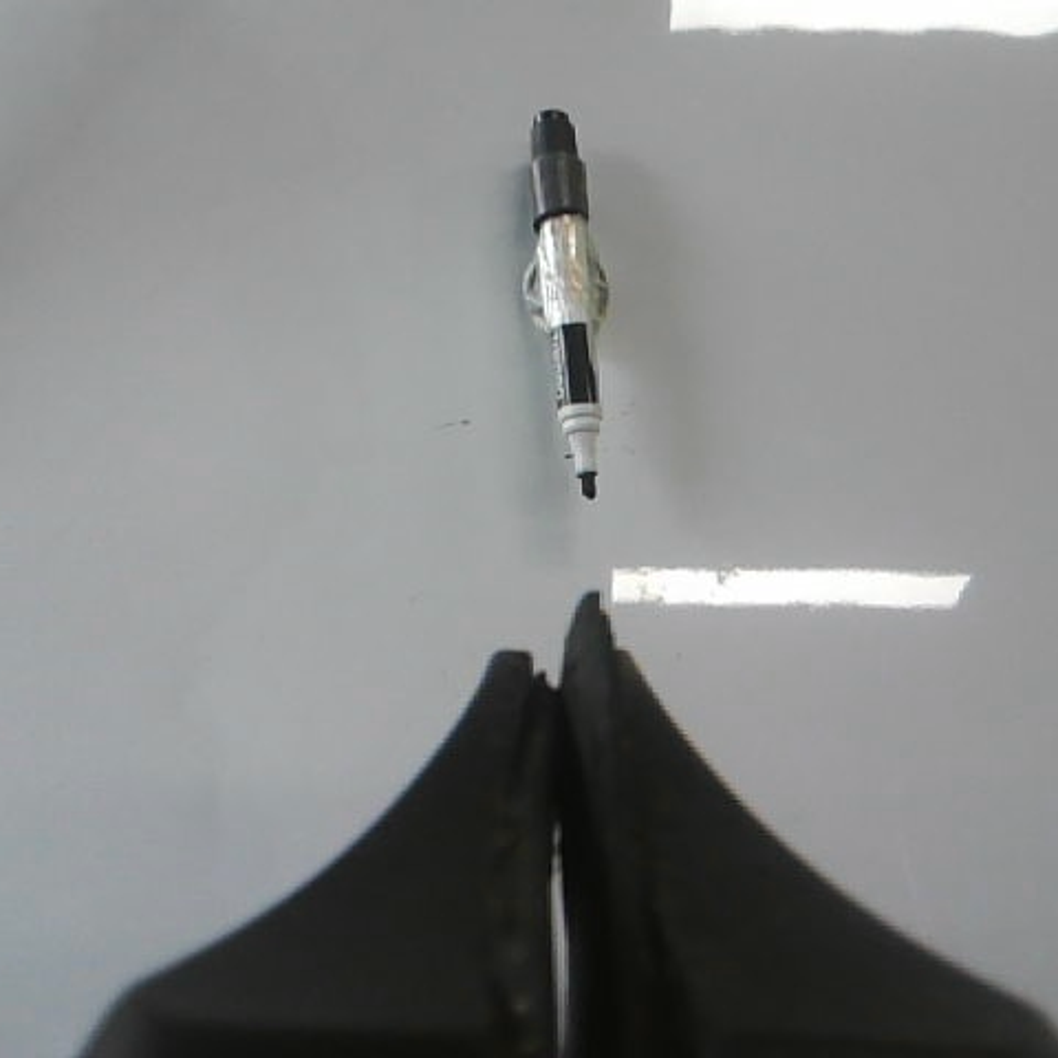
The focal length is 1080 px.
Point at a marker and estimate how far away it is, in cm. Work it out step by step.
Position in the image: (567, 285)
Endpoints: (566, 115), (566, 439)
Size in the image = 439 − 115 = 324 px
Actual size ≈ 11.2 cm
Depth = focal length × actual size / size in the image = 1080 × 11.2 / 324 = 37.3 cm
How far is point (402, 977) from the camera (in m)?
0.060
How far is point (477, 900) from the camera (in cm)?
7.0
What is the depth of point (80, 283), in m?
0.386
